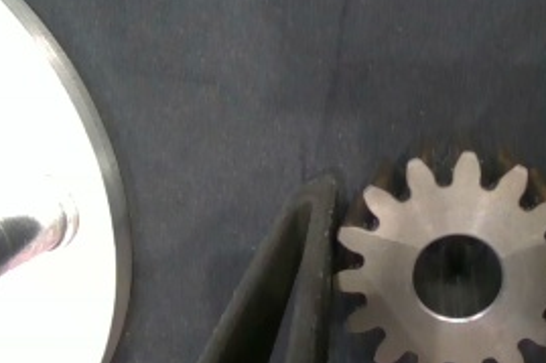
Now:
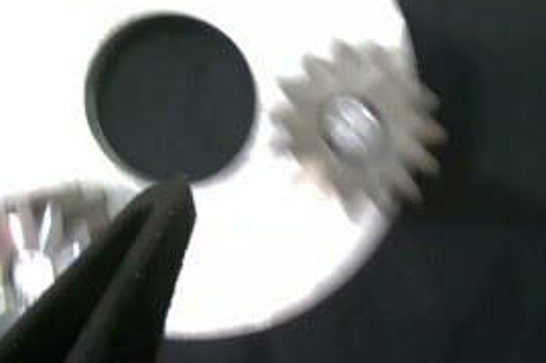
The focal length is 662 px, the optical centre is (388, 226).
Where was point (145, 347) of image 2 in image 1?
on the gripper
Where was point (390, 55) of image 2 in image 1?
[35, 121]
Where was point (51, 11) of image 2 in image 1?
out of view
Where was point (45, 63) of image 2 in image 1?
out of view
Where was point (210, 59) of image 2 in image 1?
out of view
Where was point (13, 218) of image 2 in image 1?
out of view
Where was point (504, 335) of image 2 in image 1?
out of view
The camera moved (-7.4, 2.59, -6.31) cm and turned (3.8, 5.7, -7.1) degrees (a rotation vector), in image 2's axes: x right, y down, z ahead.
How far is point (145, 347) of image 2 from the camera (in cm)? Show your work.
In image 1: it moves with the camera, so can't triangulate
Estimated depth ~ 10.0 cm
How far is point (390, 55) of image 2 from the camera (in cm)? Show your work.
In image 1: (35, 121)
Lens distortion: small
Without the rotation = (35, 121) rotated by (-3.8, -5.7, 7.1) degrees = (-36, 112)
Parallax in x = -36 - 390 = -426 px
Pixels from centre = -36 - 388 = -424 px
Depth = (focal length * move right - pixels from centre * move ahead) / parallax = (662 * (-7.4) - (-424) * (-6.31)) / (-426) = (-4898.8 - 2675.44) / (-426) = -7574.24 / (-426) = 17.8 cm
